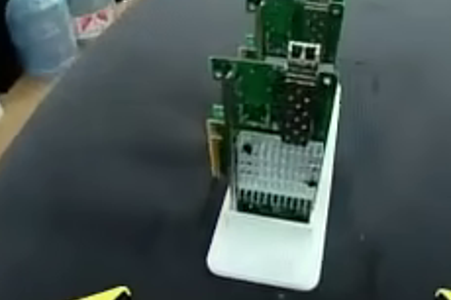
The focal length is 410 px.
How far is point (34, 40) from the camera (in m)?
1.463
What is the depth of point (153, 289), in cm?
26.4
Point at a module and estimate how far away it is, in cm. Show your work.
Pixel: (267, 126)
Edges: (218, 81), (336, 91)
Apparent span = sqrt((336 - 218)^2 + (91 - 81)^2) = 118 px
True span ≈ 5.8 cm
Depth = focal length * true span / apparent span = 410 * 5.8 / 118 = 20.2 cm
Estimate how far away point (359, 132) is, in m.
0.384
